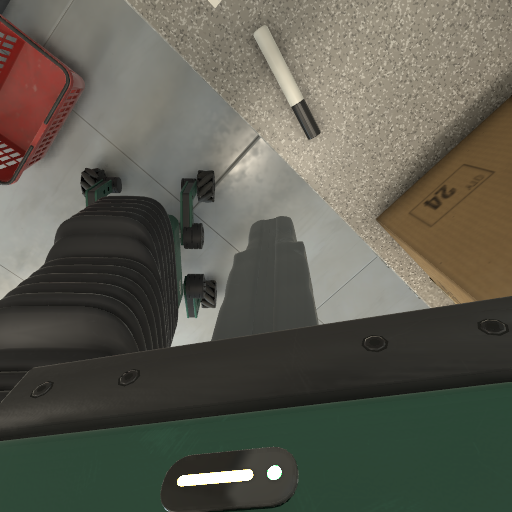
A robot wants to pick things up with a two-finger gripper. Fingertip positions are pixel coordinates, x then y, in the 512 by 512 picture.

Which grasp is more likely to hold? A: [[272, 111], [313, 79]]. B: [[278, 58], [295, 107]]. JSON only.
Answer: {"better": "A", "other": "too_narrow"}

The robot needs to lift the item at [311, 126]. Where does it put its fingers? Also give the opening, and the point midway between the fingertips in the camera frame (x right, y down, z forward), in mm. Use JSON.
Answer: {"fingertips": [[273, 95], [302, 76]], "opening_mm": 40, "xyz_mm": [39, -205, 424]}

